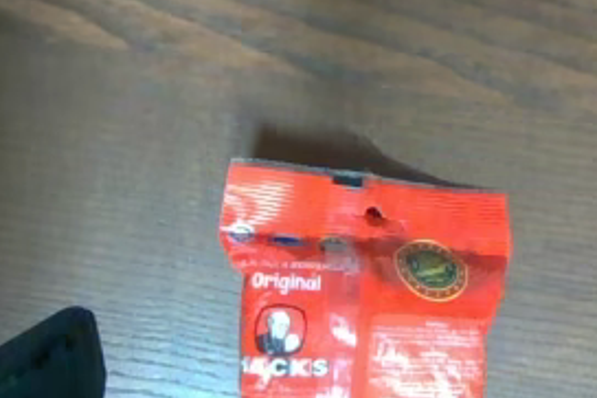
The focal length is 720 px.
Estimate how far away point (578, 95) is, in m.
0.305
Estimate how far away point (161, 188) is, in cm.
28.7
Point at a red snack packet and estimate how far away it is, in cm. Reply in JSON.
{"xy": [369, 258], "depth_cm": 25.6}
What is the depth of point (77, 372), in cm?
9.5
